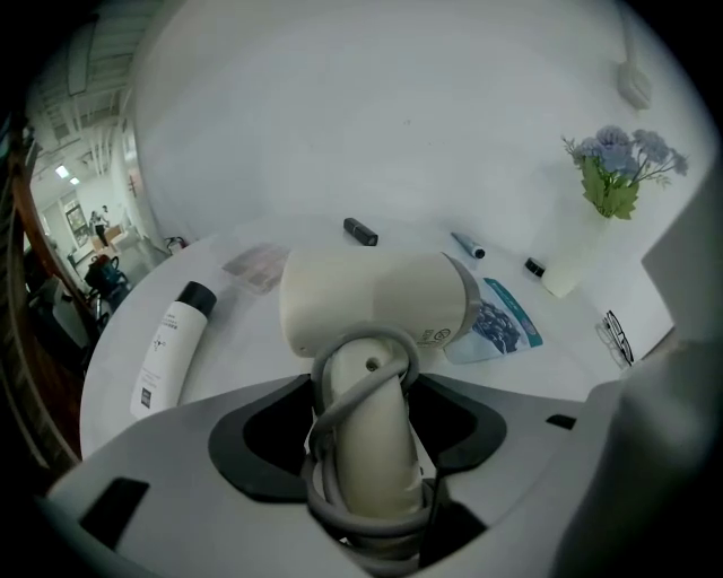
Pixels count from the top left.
### whats closer to the camera the spot at pixel (342, 307) or the blue packet at pixel (504, 322)
the spot at pixel (342, 307)

### is the spot at pixel (461, 343) more distant from the lens than the cream hair dryer at pixel (373, 311)
Yes or no?
yes

### What's the depth to the spot at pixel (290, 301)?
approx. 3.1 in

### Quick one: depth of the spot at pixel (341, 193)?
approx. 16.6 in

### Of the spot at pixel (433, 227) and the spot at pixel (260, 371), which is a longer way from the camera?
the spot at pixel (433, 227)

### dist the blue packet at pixel (504, 322) to the cream hair dryer at pixel (373, 311)?
approx. 6.8 in

